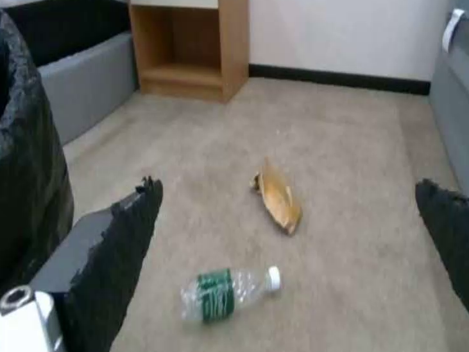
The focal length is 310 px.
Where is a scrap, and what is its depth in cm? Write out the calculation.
Location: (279, 198)
Edge pixels: (260, 168), (296, 228)
Size in pixels = sqrt((296 - 260)^2 + (228 - 168)^2) = 70 px
Real size: about 16.1 cm
Depth = focal length * real size / size in pixels = 310 * 16.1 / 70 = 71.3 cm
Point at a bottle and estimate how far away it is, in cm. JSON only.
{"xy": [226, 287], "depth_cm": 52.2}
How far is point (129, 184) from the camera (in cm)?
85.7
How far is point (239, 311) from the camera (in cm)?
56.2
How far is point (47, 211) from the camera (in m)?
0.29
